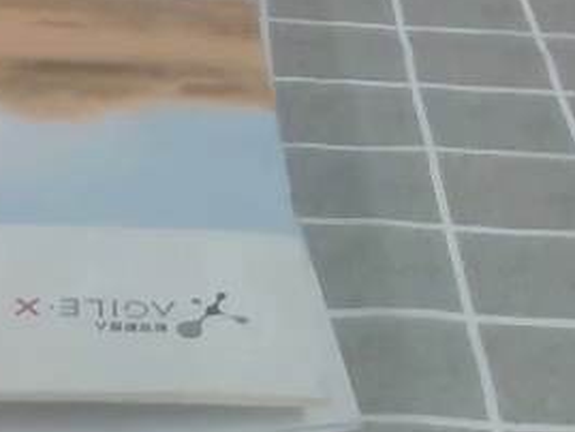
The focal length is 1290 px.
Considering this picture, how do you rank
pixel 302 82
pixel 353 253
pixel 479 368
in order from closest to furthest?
pixel 479 368, pixel 353 253, pixel 302 82

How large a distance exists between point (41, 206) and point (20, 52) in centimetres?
8.3

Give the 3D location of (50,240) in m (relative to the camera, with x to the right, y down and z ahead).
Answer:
(-0.060, 0.006, 0.327)

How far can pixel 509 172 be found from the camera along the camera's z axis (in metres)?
0.40

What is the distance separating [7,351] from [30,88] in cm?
11.9

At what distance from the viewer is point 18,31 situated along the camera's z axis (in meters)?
0.42

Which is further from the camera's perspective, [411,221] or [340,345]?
[411,221]

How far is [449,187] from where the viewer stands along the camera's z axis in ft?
1.29

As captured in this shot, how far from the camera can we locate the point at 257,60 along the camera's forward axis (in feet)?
1.36

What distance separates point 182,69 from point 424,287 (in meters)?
0.11

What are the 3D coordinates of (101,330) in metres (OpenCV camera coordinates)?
(-0.044, 0.027, 0.300)

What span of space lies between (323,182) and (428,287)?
5.6 centimetres

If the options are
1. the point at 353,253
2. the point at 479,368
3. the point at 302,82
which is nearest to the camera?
the point at 479,368

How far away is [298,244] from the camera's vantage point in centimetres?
33.8

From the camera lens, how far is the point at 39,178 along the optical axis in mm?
349

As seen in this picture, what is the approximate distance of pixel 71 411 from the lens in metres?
0.29

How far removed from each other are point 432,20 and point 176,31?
110 mm

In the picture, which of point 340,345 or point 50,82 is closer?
point 340,345

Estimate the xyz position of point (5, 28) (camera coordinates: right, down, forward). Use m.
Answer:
(-0.090, -0.059, 0.415)

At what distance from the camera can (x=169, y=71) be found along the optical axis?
1.324 feet

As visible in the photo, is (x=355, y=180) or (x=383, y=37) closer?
(x=355, y=180)

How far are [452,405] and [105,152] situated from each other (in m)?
0.12

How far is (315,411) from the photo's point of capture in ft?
0.99
